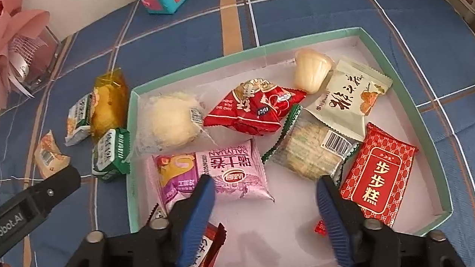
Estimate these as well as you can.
Query: Compared to the pale lumpy sweet at (311,69), is the pink pack at (218,173) more to the left or to the right in this photo?
Result: left
Query: The cream sachet at (349,98) stays where it is. Does the pink pack at (218,173) need to be moved left or right to reach it?
Result: right
Query: Does the pale lumpy sweet at (311,69) measure narrower than 0.06 m? Reply YES or NO.
Result: YES
Query: I need the red patterned sachet at (378,176) at the pink pack at (218,173). Do I move it left or right in the picture?
Result: left
Query: Look at the pale lumpy sweet at (311,69): is the small red pack at (210,247) to its left or its right in the photo?
Result: left
